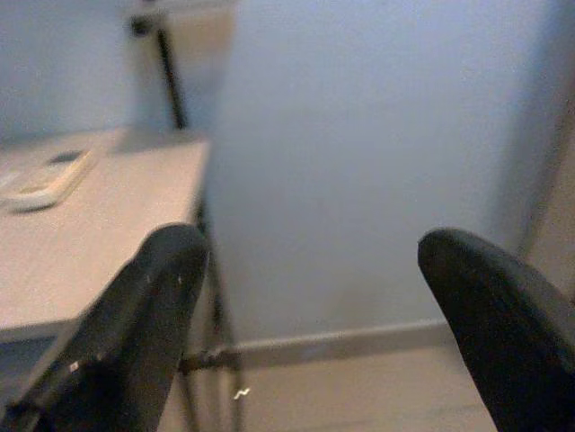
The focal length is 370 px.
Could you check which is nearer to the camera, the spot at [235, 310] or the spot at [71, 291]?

The spot at [71, 291].

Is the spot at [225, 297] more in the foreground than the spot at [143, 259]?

No.

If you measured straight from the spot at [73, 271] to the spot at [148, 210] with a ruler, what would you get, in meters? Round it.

Approx. 0.10 m.

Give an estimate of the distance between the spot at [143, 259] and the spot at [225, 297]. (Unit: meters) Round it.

Approx. 0.80 m.

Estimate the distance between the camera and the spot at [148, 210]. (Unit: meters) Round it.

Approx. 0.38 m.

